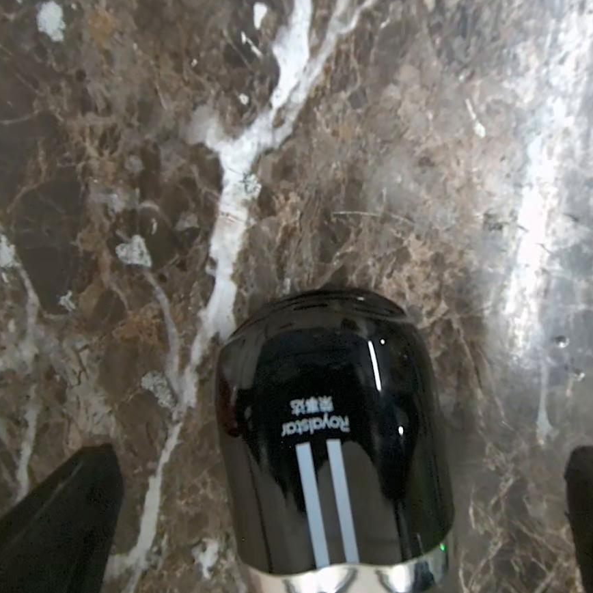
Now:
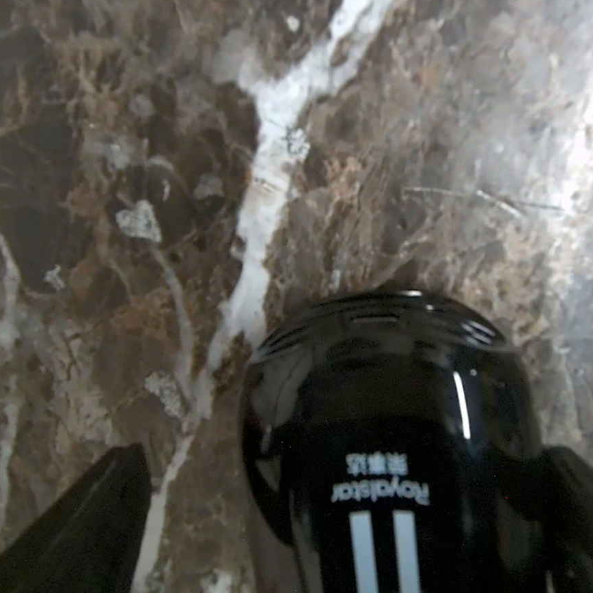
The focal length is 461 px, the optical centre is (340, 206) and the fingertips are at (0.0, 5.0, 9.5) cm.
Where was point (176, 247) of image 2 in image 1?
[163, 270]
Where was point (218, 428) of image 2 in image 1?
[202, 414]
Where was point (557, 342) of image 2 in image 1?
[455, 321]
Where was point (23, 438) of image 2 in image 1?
[41, 438]
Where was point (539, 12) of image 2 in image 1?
[416, 83]
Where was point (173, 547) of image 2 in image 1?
[169, 522]
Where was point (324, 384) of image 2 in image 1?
[274, 353]
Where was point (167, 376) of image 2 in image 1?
[159, 374]
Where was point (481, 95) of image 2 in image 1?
[382, 142]
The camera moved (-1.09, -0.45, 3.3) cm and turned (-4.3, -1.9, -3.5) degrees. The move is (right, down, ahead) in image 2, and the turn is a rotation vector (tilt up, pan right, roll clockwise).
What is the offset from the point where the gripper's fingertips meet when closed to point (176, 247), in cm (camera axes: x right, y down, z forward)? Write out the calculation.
Same point in image 1: (163, 270)
Lens distortion: small, but non-square pixels can throw off triangulation
Depth ≈ 10.3 cm
Right of the camera = (x − centre x) × depth ÷ focal length = (176 − 340) × 10.3 ÷ 461 = -3.7 cm
Down from the camera = (y − centre y) × depth ÷ focal length = (247 − 206) × 10.3 ÷ 461 = 0.9 cm
From the fingertips = (right, down, depth) − fingertips = (-3.7, 0.9, 10.3) − (0.0, 5.0, 9.5) = (-3.7, -4.1, 0.8) cm
If I closed now, would that point be between the fingertips? no
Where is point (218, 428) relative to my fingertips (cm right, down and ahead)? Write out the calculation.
Same point in image 1: (202, 414)
Lens distortion: small
With the camera's turn undone = (202, 414) rotated by (4.3, 1.9, 3.5) degrees = (211, 364)
Shift in y = 364 − 428 = -64 px
Pixels from centre = 364 − 206 = 158 px
Depth = (focal length × move down − pixels from centre × move ahead) ÷ shift = (461 × (-0.45) − 158 × 3.3) ÷ (-64) = (-207.45 − 521.4) ÷ (-64) = -728.85 ÷ (-64) = 11.4 cm
Right of the camera ≈ -3.0 cm
Down from the camera ≈ 5.1 cm
From the fingertips = (right, down, depth) − fingertips = (-3.0, 5.1, 11.4) − (0.0, 5.0, 9.5) = (-3.0, 0.1, 1.9) cm
If I closed now, would that point be between the fingertips? no
